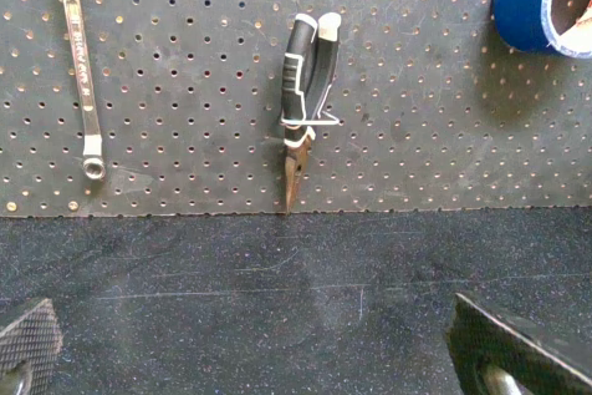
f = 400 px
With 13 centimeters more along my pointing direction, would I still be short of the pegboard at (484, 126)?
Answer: Yes.
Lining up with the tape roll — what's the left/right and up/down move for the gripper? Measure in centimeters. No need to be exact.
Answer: Right 24 centimeters, up 5 centimeters.
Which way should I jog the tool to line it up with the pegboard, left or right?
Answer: Right.
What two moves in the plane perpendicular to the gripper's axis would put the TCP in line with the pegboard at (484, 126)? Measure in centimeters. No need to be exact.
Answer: Right 20 centimeters, down 5 centimeters.
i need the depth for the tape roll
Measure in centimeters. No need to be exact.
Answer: 31 centimeters.
